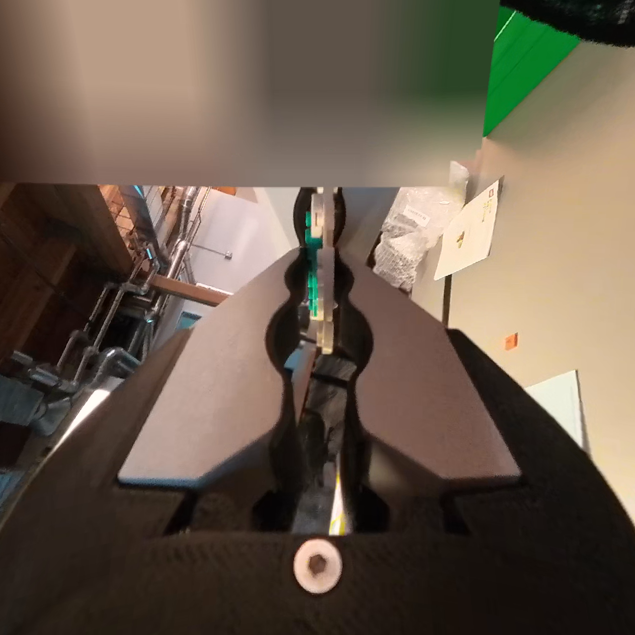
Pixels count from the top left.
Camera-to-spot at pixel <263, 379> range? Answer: 83 mm.
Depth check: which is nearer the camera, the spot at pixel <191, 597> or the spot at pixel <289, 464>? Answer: The spot at pixel <191, 597>.
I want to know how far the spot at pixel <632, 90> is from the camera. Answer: 385 mm.
